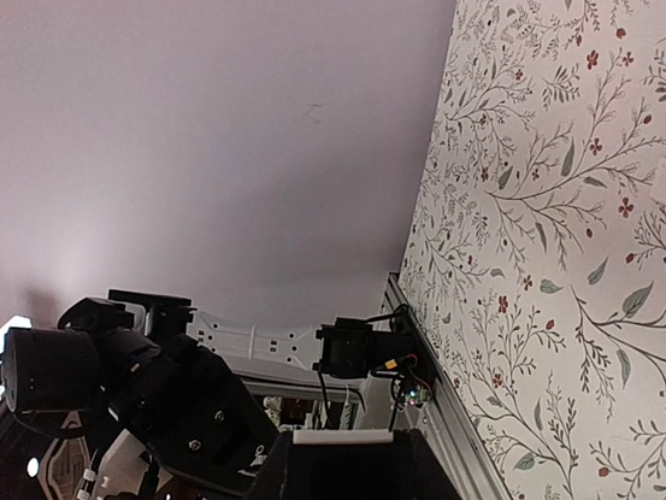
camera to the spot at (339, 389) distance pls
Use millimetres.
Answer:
884 mm
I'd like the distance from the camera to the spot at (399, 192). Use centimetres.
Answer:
74.6 cm
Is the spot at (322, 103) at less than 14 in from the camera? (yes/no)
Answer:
no
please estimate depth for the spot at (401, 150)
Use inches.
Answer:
28.3 in
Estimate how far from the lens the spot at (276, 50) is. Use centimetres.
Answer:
64.8 cm
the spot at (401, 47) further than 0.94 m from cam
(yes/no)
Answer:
no
